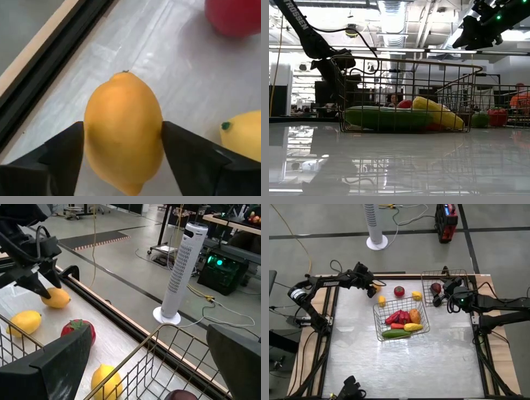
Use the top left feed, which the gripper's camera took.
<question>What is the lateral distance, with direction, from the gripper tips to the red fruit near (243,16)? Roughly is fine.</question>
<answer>9 cm right.</answer>
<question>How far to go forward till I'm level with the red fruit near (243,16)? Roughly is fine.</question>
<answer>Still 5 cm.</answer>
